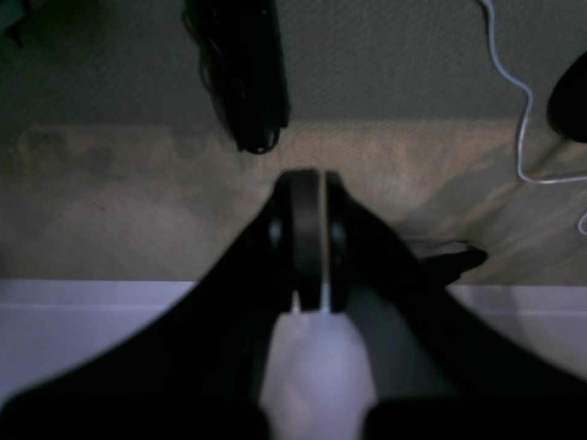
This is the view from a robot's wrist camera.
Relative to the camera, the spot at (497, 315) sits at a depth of 102 cm.
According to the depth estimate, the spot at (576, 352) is 94 cm from the camera.
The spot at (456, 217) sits 82 cm from the camera.
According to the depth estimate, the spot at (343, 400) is 87 cm from the camera.
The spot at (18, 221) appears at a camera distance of 89 cm.
